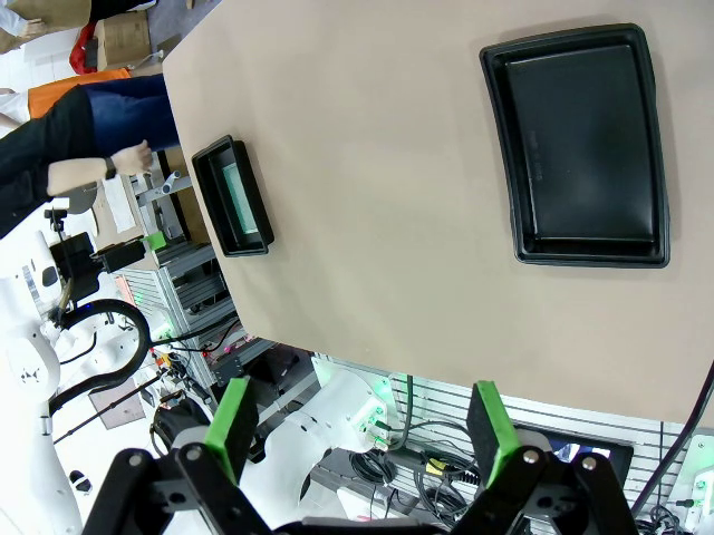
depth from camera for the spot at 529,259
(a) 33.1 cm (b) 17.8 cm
a
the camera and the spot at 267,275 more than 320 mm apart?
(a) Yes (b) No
a
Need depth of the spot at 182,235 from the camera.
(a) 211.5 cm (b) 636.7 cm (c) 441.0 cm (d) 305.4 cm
a
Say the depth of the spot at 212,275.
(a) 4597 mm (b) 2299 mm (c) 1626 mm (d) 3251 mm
b
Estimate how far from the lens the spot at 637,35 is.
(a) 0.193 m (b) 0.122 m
a
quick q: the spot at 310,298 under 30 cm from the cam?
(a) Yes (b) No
b
